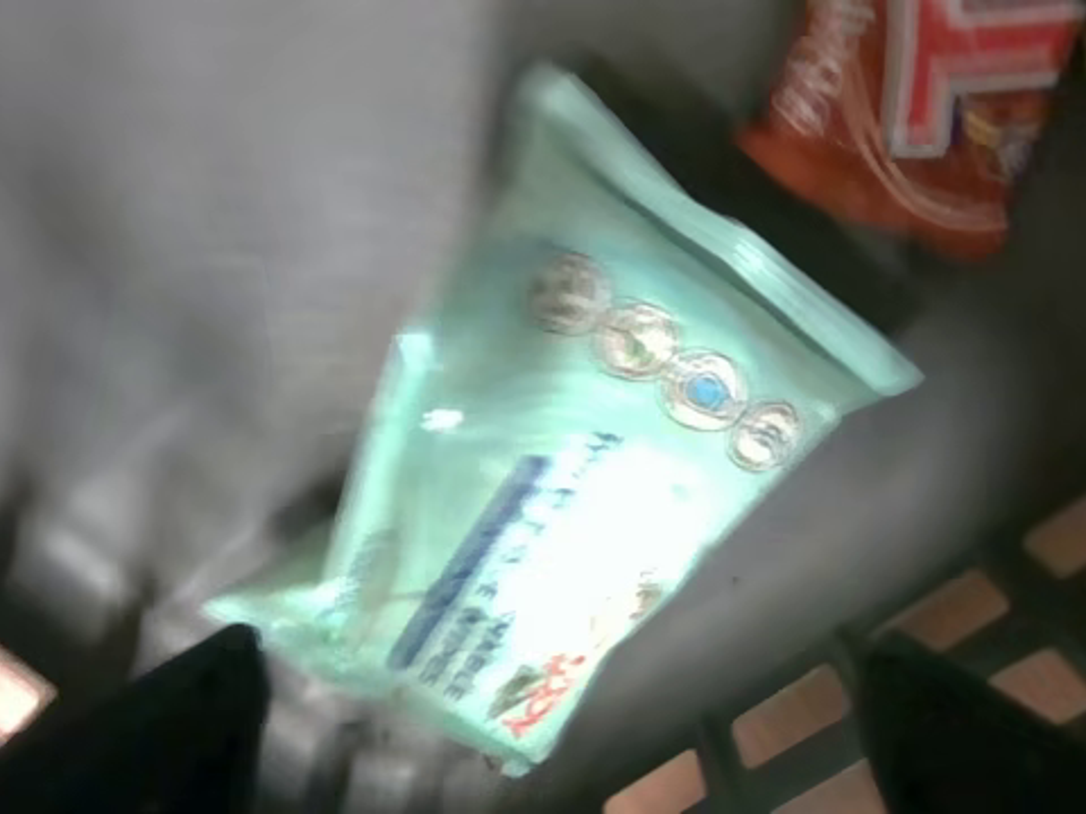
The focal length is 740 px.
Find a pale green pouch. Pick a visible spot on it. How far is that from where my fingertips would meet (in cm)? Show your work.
Where the fingertips would meet: at (550, 668), depth ≈ 9.5 cm
Pale green pouch: at (575, 455), depth ≈ 13.3 cm
Ahead = object depth - fingertip depth = 13.3 - 9.5 = 3.8 cm
Right of the fingertips ≈ 0.4 cm
Down from the fingertips ≈ -2.5 cm
Distance = √(ahead² + right² + down²) = √(3.8² + 0.4² + (-2.5)²) = 4.6 cm
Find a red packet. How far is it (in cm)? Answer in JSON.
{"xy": [915, 93], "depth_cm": 12.1}
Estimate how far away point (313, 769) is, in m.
0.186
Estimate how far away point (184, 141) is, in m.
0.140
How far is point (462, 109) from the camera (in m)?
0.136
